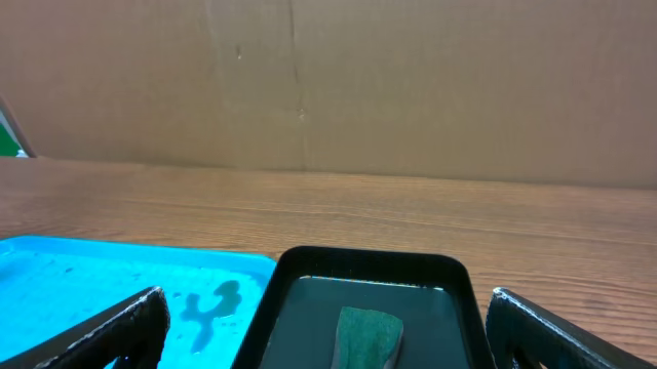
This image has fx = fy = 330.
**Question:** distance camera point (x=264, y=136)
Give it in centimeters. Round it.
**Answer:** approx. 64 cm

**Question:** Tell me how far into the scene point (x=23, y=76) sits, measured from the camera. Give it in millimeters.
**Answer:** approx. 710 mm

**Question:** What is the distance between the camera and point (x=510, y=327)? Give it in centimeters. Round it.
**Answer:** approx. 8 cm

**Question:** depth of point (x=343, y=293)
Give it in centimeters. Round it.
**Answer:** approx. 35 cm

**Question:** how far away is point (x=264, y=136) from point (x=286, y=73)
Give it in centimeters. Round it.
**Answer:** approx. 13 cm

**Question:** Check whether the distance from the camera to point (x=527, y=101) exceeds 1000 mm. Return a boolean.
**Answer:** false

